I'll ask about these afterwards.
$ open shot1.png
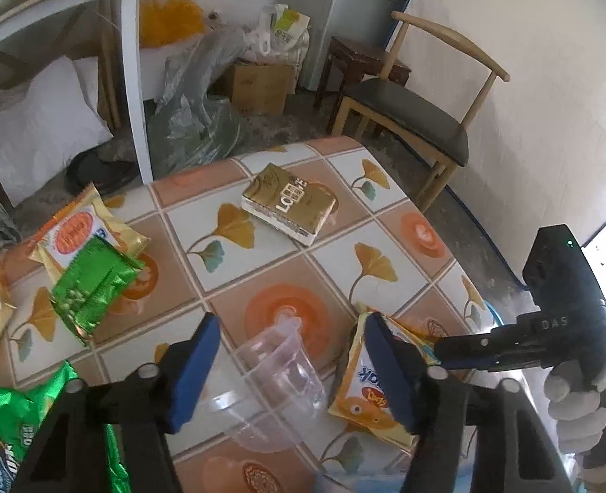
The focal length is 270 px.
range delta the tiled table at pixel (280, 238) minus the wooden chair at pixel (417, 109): -48.1 centimetres
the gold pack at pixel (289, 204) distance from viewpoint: 23.2 centimetres
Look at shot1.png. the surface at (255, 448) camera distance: 14.2 centimetres
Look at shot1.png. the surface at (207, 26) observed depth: 102.5 centimetres
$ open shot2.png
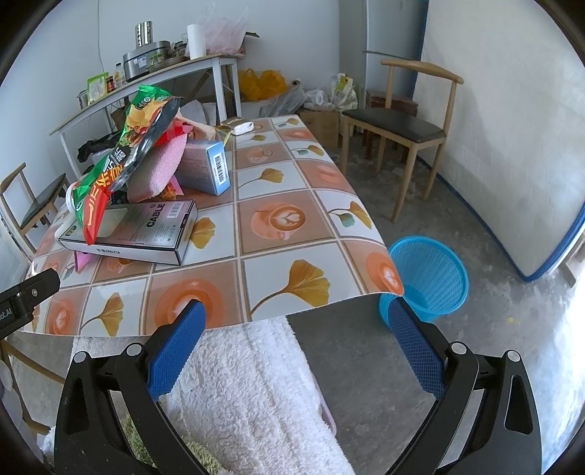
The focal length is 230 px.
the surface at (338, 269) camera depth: 19.5 centimetres
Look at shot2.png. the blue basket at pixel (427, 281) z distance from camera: 63.8 centimetres
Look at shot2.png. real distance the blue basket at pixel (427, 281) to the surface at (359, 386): 39.0 centimetres
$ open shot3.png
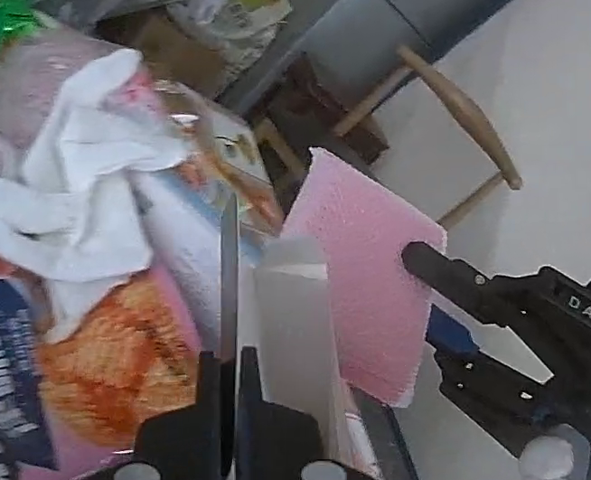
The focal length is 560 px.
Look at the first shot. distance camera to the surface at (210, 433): 14.1 centimetres
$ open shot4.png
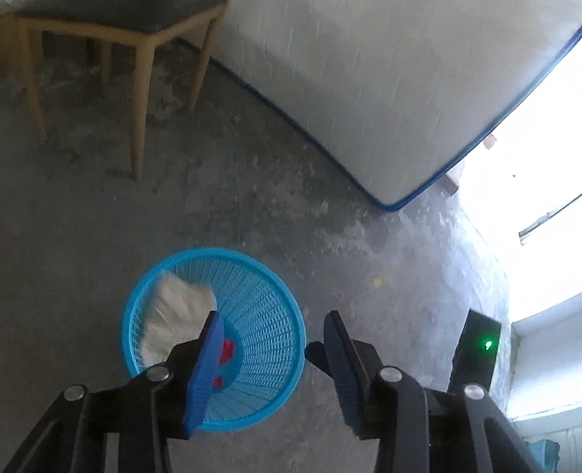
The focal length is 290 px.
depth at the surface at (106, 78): 71.8 centimetres
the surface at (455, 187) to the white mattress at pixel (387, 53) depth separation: 67.6 centimetres
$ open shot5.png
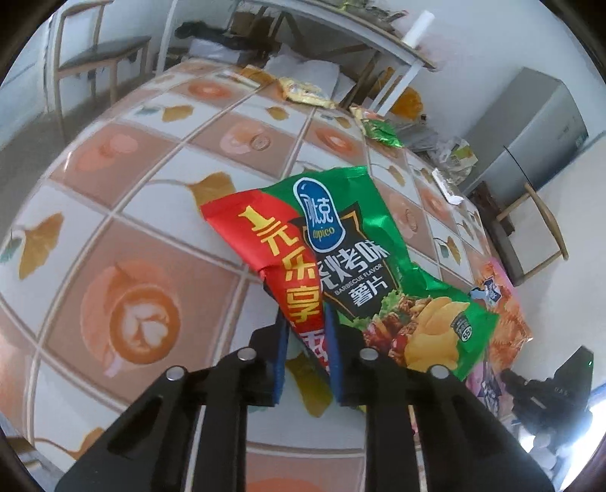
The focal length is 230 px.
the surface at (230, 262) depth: 13.8 centimetres
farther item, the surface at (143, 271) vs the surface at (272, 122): the surface at (272, 122)
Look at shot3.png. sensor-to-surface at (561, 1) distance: 166.1 centimetres
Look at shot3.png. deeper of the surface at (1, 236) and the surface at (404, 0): the surface at (404, 0)
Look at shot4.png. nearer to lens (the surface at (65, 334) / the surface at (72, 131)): the surface at (65, 334)
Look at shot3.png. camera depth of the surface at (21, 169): 25.0 centimetres
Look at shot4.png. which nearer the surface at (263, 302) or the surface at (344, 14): the surface at (263, 302)
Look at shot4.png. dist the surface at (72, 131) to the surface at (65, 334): 55.4 centimetres
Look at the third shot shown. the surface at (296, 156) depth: 107.5 centimetres
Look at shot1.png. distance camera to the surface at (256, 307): 20.2 centimetres
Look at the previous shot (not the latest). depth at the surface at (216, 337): 10.3 centimetres
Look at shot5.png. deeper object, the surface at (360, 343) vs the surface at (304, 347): the surface at (304, 347)
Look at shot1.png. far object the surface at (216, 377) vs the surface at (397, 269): the surface at (397, 269)
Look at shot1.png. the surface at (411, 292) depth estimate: 24.4 centimetres
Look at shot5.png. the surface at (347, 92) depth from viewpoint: 111.6 centimetres
